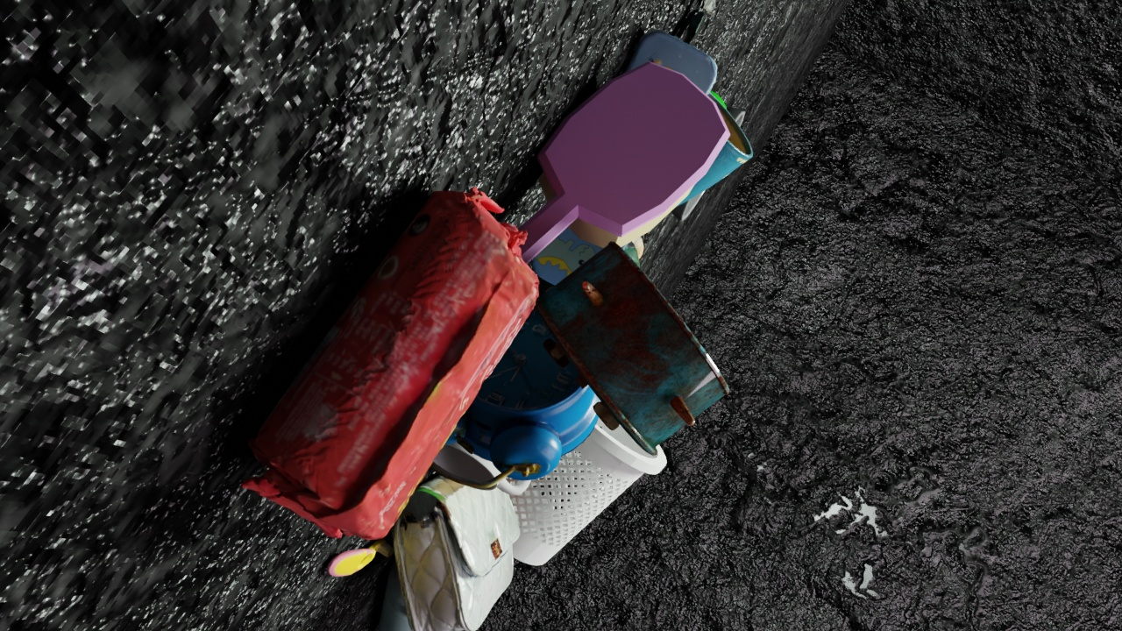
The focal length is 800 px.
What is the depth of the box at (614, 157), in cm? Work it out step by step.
Opposite edges: (707, 54), (536, 273)
Actual span across the line of sight: about 21.0 cm
Span in pixels = sqrt((707 - 536)^2 + (273 - 54)^2) = 278 px
Distance = focal length * actual span / span in pixels = 800 * 21.0 / 278 = 60.4 cm
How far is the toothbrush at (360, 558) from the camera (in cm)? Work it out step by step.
Opposite edges: (327, 573), (388, 543)
Actual span across the line of sight: about 5.5 cm
Span in pixels = sqrt((388 - 327)^2 + (573 - 543)^2) = 68 px
Distance = focal length * actual span / span in pixels = 800 * 5.5 / 68 = 64.7 cm
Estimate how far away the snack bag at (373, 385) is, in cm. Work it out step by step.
Opposite edges: (502, 208), (299, 517)
Actual span across the line of sight: about 17.1 cm
Span in pixels = sqrt((502 - 299)^2 + (517 - 208)^2) = 370 px
Distance = focal length * actual span / span in pixels = 800 * 17.1 / 370 = 37.0 cm
